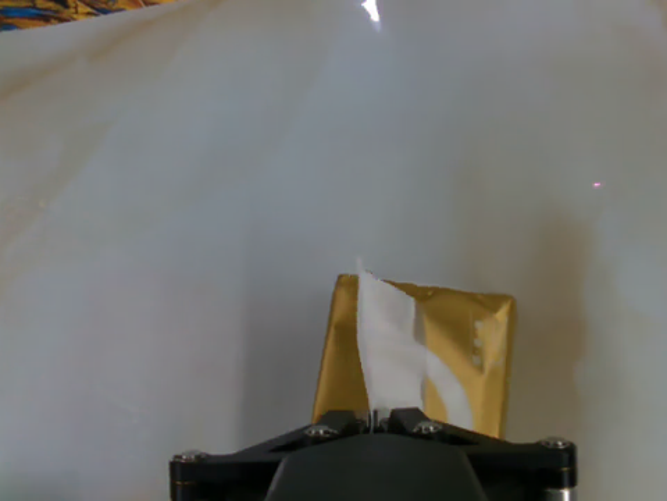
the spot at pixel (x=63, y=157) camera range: 14.4 inches
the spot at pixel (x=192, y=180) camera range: 14.1 inches
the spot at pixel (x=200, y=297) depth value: 14.0 inches
